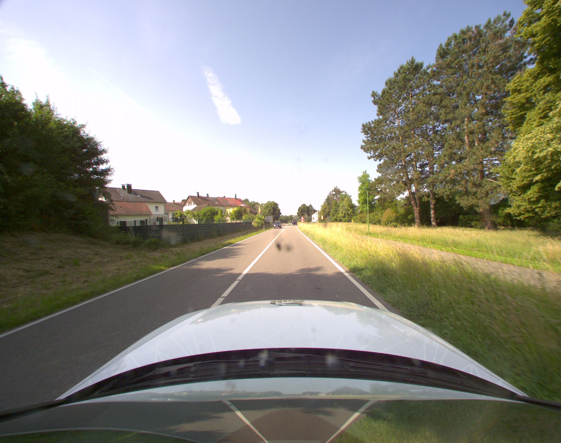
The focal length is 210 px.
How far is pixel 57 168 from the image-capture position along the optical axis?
946 centimetres

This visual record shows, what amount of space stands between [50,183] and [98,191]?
287cm

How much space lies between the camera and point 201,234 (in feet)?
58.1

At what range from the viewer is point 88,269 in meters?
7.56

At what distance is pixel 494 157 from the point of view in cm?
1818

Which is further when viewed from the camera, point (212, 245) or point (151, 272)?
point (212, 245)

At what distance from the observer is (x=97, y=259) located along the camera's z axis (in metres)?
8.79

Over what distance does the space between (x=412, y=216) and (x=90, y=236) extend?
3912 cm

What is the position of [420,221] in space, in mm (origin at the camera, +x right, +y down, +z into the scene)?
(16668, 107, 25783)

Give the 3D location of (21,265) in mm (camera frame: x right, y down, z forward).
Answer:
(-8420, 1422, 6720)

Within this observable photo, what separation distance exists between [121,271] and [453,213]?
38010 millimetres

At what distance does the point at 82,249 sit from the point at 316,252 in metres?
10.6

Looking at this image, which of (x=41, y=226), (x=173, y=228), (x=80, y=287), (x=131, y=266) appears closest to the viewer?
(x=80, y=287)

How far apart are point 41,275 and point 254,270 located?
6581 mm

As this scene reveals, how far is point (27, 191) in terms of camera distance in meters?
8.23

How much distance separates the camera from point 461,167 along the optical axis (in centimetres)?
1886

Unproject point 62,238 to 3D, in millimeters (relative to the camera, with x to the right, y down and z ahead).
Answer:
(-9925, 809, 9384)

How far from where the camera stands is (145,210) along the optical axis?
4252 cm

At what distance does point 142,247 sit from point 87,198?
403cm

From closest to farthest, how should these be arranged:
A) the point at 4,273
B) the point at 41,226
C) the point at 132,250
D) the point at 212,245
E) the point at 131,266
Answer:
the point at 4,273 → the point at 131,266 → the point at 41,226 → the point at 132,250 → the point at 212,245

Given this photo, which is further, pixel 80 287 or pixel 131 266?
pixel 131 266

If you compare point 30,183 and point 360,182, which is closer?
point 30,183

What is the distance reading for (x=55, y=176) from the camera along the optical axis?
10.2 meters
